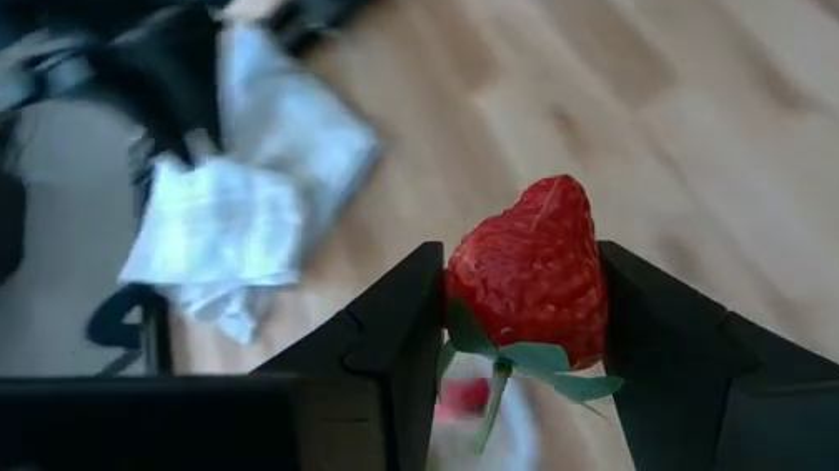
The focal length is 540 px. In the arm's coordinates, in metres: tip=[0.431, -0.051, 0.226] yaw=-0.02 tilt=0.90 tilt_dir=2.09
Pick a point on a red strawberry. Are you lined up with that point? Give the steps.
Red strawberry: at (525, 277)
Where the gripper would land, going straight down: (528, 270)
Offset right in the picture ≈ 0.009 m
Offset up in the picture ≈ -0.006 m
Picture right, in the arm's axes = (cos(yaw), sin(yaw)) = (cos(-0.02), sin(-0.02)) = (1.000, -0.020)
Picture up, in the arm's axes = (-sin(yaw), cos(yaw)) = (0.020, 1.000)
Move = offset right × picture right + offset up × picture up = 0.009 × (1.000, -0.020) + (-0.006) × (0.020, 1.000) = (0.009, -0.006) m
Goal = tip + move = (0.431, -0.051) + (0.009, -0.006) = (0.440, -0.057) m
Length of the move = √(0.009² + (-0.006)²) = 0.011 m
Lined up (within 0.02 m)? 0.011 < 0.02, so yes
